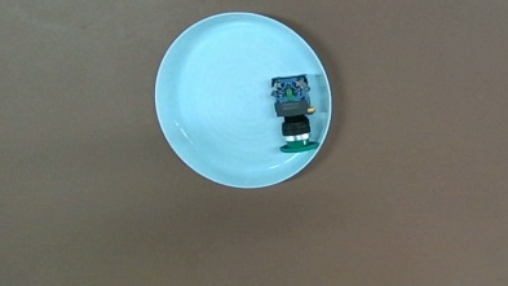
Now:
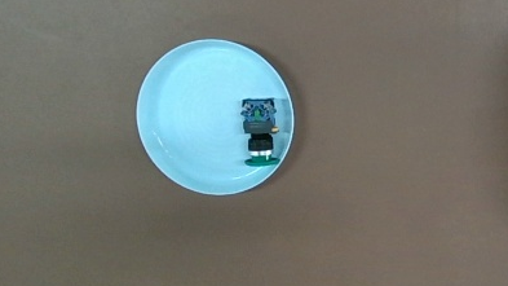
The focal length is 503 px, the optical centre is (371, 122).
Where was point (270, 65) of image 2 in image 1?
[300, 37]
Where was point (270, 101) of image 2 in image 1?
[303, 78]
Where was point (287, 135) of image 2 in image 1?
[325, 115]
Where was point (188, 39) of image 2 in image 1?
[205, 15]
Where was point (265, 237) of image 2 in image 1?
[309, 230]
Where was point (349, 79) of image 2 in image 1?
[390, 45]
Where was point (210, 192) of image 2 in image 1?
[244, 185]
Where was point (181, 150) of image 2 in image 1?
[208, 141]
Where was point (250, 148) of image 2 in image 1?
[284, 132]
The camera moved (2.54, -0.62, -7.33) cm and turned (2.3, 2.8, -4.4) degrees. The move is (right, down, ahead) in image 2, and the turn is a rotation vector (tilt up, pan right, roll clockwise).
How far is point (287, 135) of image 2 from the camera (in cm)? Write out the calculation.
In image 1: (325, 115)
Lens distortion: small
Without the rotation = (325, 115) rotated by (-2.3, -2.8, 4.4) degrees = (300, 131)
Parallax in x = 300 - 287 = 13 px
Pixels from centre = 300 - 371 = -71 px
Depth = (focal length * move right - pixels from centre * move ahead) / parallax = (503 * 2.54 - (-71) * (-7.33)) / 13 = (1277.62 - 520.43) / 13 = 757.19 / 13 = 58.2 cm
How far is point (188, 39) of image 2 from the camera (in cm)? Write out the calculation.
In image 1: (205, 15)
Lens distortion: small
Without the rotation = (205, 15) rotated by (-2.3, -2.8, 4.4) degrees = (187, 21)
Parallax in y = 21 - 39 = -18 px
Pixels from centre = 21 - 122 = -101 px
Depth = (focal length * move down - pixels from centre * move ahead) / parallax = (503 * (-0.62) - (-101) * (-7.33)) / (-18) = (-311.86 - 740.33) / (-18) = -1052.19 / (-18) = 58.5 cm
